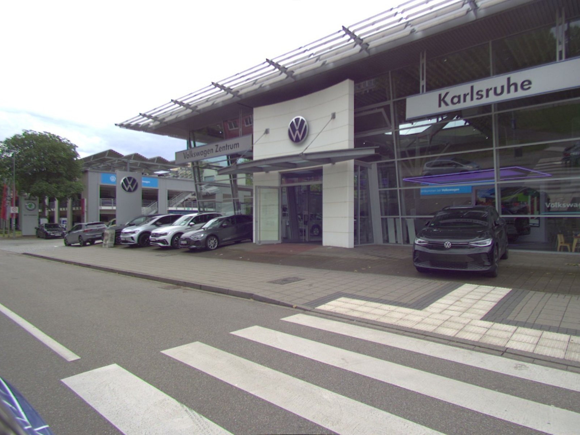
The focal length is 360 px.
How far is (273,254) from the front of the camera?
538 inches

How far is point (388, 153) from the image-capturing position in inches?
631

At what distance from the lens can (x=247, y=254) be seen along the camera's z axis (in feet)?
47.4

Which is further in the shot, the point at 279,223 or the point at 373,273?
the point at 279,223

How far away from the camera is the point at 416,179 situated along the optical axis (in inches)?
759

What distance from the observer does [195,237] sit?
15.8 metres

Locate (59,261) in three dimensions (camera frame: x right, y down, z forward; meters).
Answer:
(-9.61, 1.80, 15.39)

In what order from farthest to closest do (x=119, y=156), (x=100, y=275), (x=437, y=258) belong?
1. (x=119, y=156)
2. (x=100, y=275)
3. (x=437, y=258)

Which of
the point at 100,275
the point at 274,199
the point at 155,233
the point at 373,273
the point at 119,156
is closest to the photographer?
the point at 373,273

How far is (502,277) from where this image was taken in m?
8.21

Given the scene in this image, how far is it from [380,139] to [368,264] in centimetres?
714

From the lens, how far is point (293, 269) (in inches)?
426

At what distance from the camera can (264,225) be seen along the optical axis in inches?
645

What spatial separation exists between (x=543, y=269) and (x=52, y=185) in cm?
4265

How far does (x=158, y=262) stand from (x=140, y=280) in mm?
3498

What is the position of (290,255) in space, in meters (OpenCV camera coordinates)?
(0.02, 1.35, 13.22)

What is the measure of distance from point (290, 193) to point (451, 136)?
15.0 metres

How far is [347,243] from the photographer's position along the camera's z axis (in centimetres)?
1323

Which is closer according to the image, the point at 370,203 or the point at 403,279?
the point at 403,279

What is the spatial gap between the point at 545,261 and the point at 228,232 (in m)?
12.1

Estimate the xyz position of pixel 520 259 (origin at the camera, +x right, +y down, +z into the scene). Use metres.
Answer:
(6.79, 1.20, 10.49)

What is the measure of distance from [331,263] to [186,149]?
14.1 m
